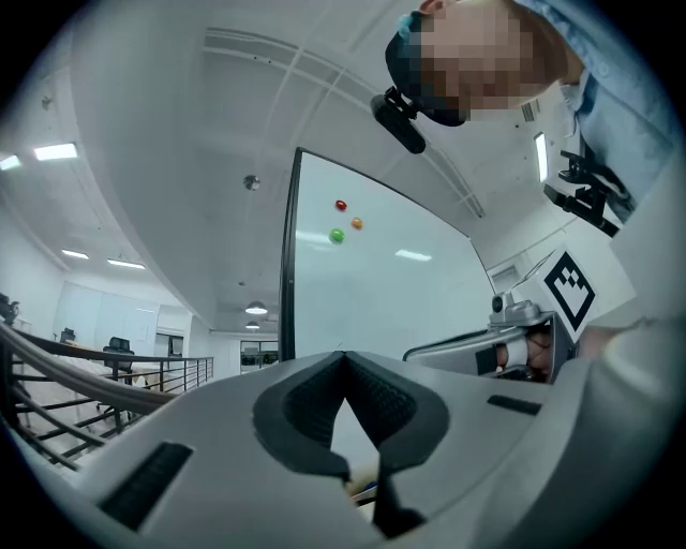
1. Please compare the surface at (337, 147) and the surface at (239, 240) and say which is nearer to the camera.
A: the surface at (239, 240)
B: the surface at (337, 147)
B: the surface at (337, 147)
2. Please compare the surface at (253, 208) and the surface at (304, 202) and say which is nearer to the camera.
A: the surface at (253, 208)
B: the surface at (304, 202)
B: the surface at (304, 202)
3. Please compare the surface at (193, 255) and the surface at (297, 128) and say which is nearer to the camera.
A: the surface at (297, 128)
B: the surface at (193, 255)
A: the surface at (297, 128)
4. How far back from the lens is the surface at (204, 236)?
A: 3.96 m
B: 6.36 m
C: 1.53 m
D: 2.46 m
D: 2.46 m
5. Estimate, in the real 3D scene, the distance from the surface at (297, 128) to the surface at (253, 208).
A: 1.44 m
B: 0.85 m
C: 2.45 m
A: 1.44 m
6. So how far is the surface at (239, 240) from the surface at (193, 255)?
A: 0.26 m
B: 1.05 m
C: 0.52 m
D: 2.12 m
B: 1.05 m
